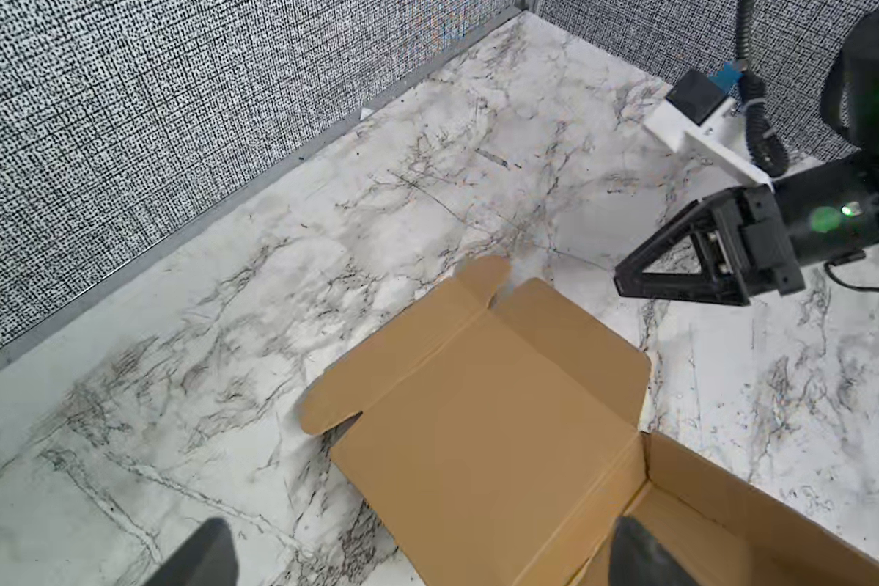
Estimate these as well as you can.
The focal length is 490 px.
Q1. How far do I need to slide sideways to line up with the box at (495,452)?
1: 5 cm to the right 2: 5 cm to the left
A1. 1

Q2. Depth reading at the box at (495,452)?
1: 32 cm 2: 58 cm 3: 190 cm 4: 105 cm
A2. 1

